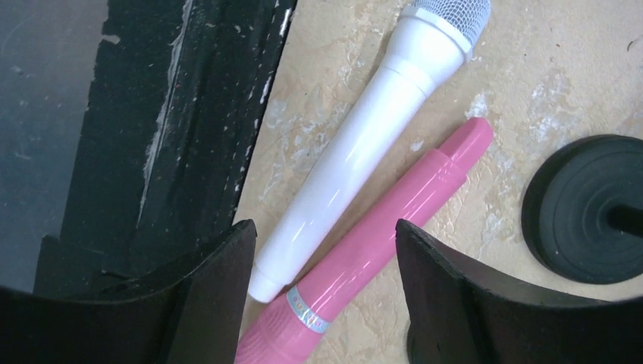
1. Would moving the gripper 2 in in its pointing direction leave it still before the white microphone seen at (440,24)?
yes
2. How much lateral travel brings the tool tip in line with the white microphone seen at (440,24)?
right 6.2 cm
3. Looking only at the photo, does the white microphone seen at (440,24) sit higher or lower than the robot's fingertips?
higher
